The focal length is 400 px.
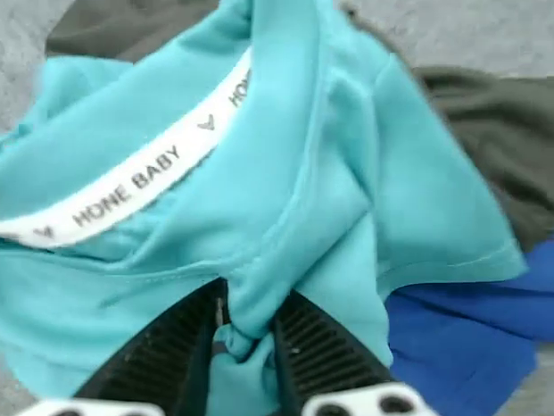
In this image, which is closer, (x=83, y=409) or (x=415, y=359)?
(x=83, y=409)

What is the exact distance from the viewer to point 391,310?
0.641ft

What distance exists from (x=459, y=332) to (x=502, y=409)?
5.2 cm

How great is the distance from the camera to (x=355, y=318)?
12.2 cm

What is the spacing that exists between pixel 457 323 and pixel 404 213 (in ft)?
0.281

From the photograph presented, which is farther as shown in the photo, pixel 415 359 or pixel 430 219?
pixel 415 359

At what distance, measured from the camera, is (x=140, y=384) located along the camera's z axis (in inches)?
3.22

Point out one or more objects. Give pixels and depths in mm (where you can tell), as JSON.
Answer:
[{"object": "blue shirt", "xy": [472, 353], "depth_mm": 194}, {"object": "dark olive shirt", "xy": [490, 147], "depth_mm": 172}, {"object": "teal shirt", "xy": [285, 174]}]

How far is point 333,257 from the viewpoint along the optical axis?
4.97 inches

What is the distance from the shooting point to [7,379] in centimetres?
19.7

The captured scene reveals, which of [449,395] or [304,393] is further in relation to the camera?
[449,395]

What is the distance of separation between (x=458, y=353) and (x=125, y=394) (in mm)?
166

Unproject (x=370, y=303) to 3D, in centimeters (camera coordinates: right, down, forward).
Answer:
(2.8, 2.9, 12.3)

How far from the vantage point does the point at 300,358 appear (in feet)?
0.297

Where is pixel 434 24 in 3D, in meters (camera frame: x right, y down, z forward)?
(0.077, -0.090, 0.202)

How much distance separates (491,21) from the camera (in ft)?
0.661

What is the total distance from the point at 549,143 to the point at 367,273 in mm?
107

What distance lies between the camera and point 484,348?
0.192 meters
